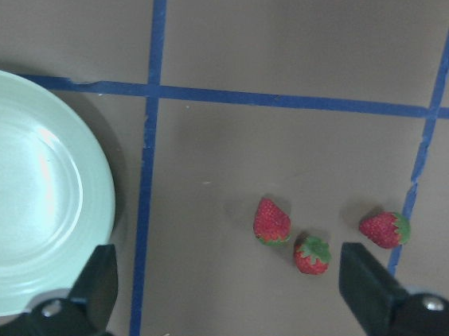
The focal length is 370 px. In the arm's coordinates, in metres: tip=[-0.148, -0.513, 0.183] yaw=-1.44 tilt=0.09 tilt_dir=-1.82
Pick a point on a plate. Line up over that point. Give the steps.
Plate: pixel (27, 191)
Spot straight below the gripper: (202, 165)
Offset right in the image ≈ -0.140 m
Offset up in the image ≈ -0.013 m
Image right, in the arm's axes = (cos(yaw), sin(yaw)) = (cos(-1.44), sin(-1.44)) = (0.130, -0.991)
Image up, in the arm's axes = (-sin(yaw), cos(yaw)) = (0.991, 0.130)
Move = offset right · image right + offset up · image up = -0.140 · (0.130, -0.991) + (-0.013) · (0.991, 0.130) = (-0.031, 0.137) m
Target = tip + move = (-0.148, -0.513) + (-0.031, 0.137) = (-0.179, -0.376) m
Length of the move = √((-0.031)² + 0.137²) = 0.140 m
Lined up already (within 0.02 m)? 0.140 ≥ 0.02, so no
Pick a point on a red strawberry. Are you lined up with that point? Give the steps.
Red strawberry: pixel (271, 227)
Spot straight below the gripper: (202, 165)
Offset right in the image ≈ 0.053 m
Offset up in the image ≈ -0.048 m
Image right, in the arm's axes = (cos(yaw), sin(yaw)) = (cos(-1.44), sin(-1.44)) = (0.130, -0.991)
Image up, in the arm's axes = (-sin(yaw), cos(yaw)) = (0.991, 0.130)
Move = offset right · image right + offset up · image up = 0.053 · (0.130, -0.991) + (-0.048) · (0.991, 0.130) = (-0.041, -0.059) m
Target = tip + move = (-0.148, -0.513) + (-0.041, -0.059) = (-0.189, -0.572) m
Length of the move = √((-0.041)² + (-0.059)²) = 0.072 m
Lined up (within 0.02 m)? 0.072 ≥ 0.02, so no
